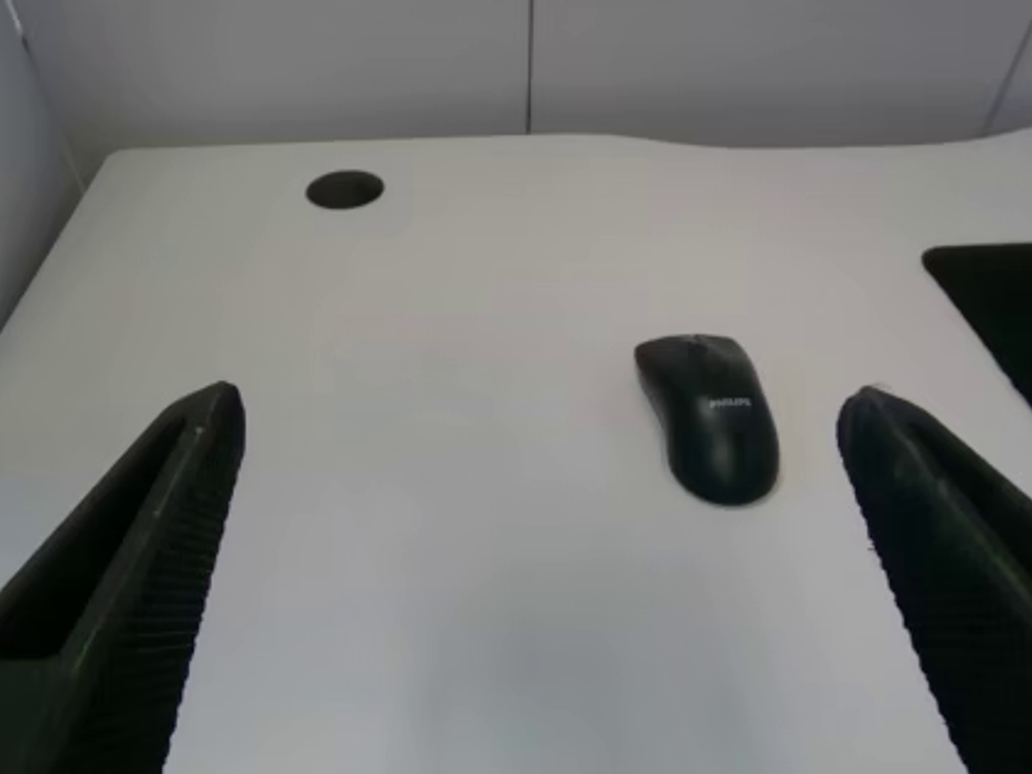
Q1. Tell me how wide the mouse is.
A1. Approximately 2.0 inches.

Q2. Need depth of the mouse from the camera.
A2. I'd estimate 15.3 inches.

